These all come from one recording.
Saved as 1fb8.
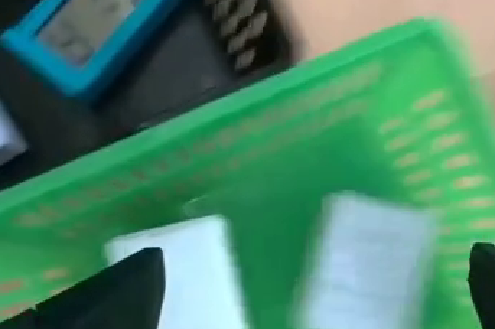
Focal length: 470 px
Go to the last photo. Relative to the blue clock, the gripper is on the right.
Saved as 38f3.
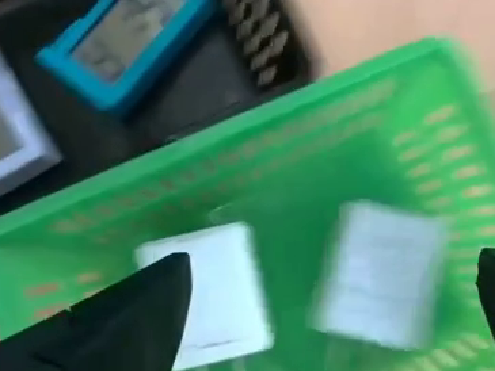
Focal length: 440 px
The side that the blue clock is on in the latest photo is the left.
